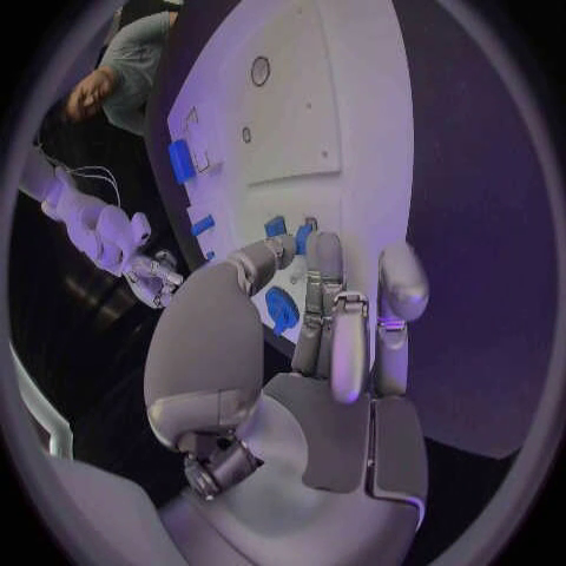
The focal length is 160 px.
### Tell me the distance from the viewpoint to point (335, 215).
Looks like 12.1 cm.

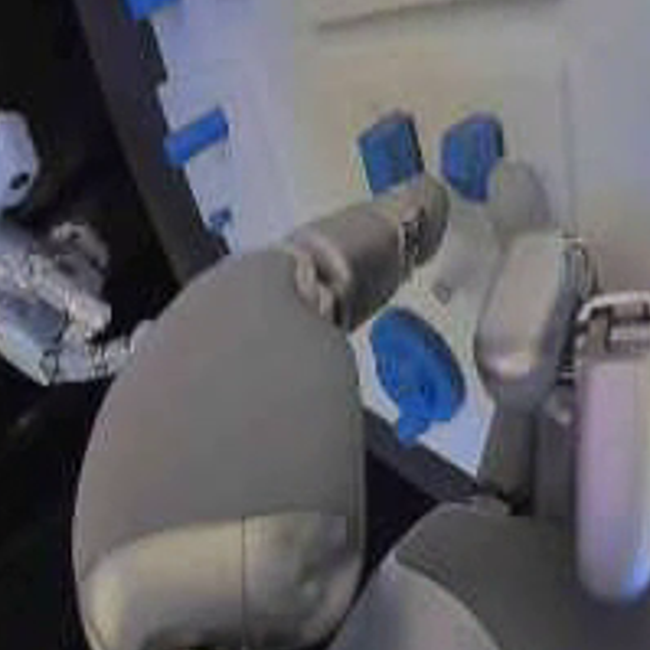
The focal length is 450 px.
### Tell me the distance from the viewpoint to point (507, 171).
Looks like 11.5 cm.

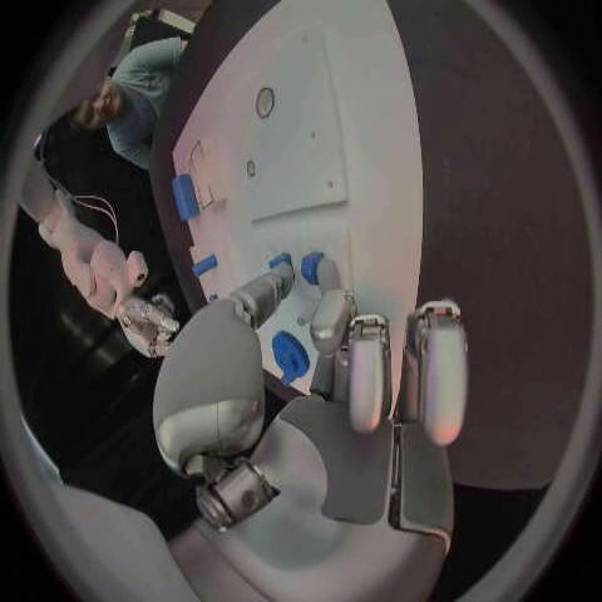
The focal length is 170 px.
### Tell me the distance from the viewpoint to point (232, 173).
Looks like 15.4 cm.

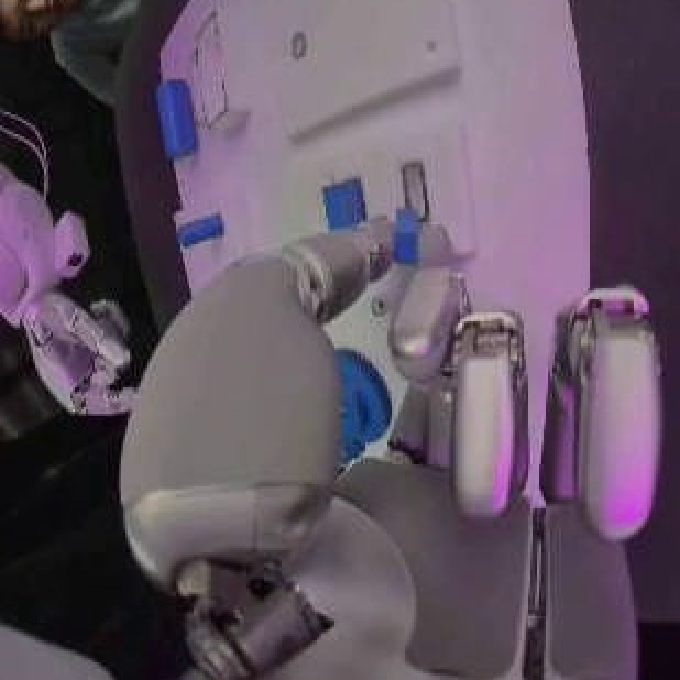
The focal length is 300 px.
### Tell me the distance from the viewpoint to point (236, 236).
Looks like 22.4 cm.

